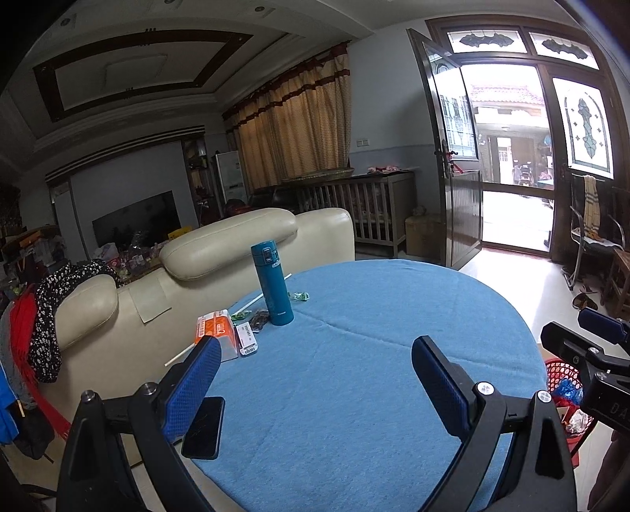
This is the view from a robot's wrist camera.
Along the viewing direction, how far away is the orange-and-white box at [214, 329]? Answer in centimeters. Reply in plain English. That's 52.0 centimeters.
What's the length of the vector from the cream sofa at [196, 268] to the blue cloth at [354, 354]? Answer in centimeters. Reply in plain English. That's roughly 51.6 centimeters.
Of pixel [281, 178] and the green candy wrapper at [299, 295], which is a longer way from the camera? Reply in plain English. Looks like pixel [281, 178].
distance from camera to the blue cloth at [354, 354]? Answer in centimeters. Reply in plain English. Depth: 48.5 centimeters.
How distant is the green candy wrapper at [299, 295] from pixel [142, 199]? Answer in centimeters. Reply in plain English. 418.9 centimeters
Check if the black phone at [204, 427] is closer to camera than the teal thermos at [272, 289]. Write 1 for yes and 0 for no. 1
